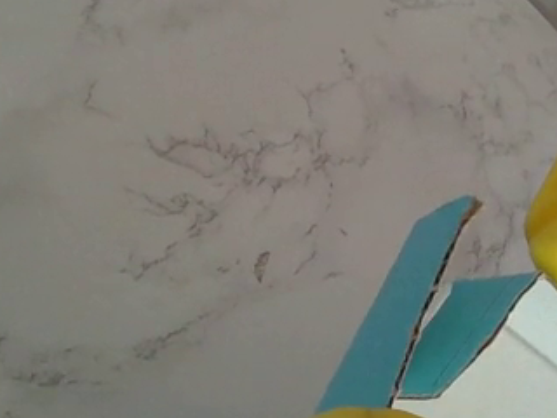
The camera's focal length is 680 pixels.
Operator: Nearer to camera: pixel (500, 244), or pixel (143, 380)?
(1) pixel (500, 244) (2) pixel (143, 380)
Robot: 2
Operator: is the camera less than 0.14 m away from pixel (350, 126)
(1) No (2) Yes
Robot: 1
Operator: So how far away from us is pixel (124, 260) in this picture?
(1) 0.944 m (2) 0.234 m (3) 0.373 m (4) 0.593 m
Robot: 2
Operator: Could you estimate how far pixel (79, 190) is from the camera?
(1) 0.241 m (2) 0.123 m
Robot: 1
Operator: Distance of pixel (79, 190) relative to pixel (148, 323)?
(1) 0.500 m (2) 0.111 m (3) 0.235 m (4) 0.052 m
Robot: 4
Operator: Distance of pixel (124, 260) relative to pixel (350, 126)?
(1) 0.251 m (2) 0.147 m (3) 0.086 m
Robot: 2
